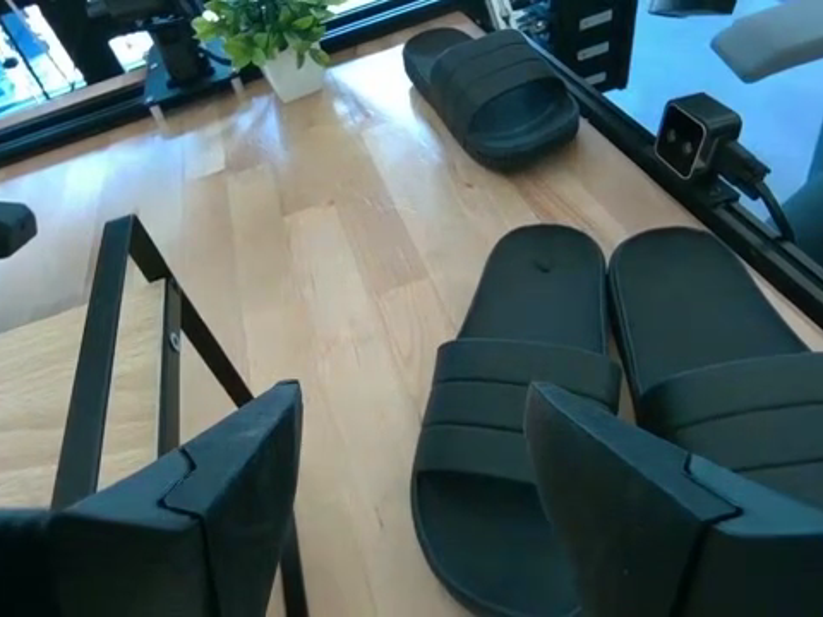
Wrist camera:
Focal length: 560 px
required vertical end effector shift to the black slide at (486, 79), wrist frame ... 8.1 centimeters up
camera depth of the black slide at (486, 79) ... 45.8 centimeters
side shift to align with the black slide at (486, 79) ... 8.7 centimeters to the right
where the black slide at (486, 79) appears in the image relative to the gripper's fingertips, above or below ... above
